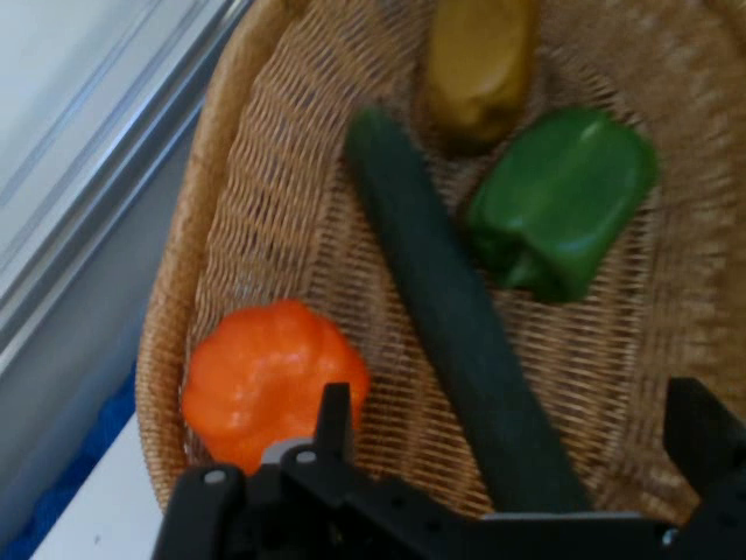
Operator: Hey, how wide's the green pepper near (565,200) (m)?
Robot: Around 0.060 meters, I'd say.
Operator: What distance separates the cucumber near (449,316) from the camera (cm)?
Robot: About 30.4 centimeters.
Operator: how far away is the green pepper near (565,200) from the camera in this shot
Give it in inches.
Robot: Looks like 11.7 inches.
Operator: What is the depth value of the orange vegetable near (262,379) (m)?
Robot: Approximately 0.294 meters.
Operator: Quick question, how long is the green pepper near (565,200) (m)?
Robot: About 0.089 meters, I think.
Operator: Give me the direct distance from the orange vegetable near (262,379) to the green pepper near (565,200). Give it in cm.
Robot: 14.8 centimeters
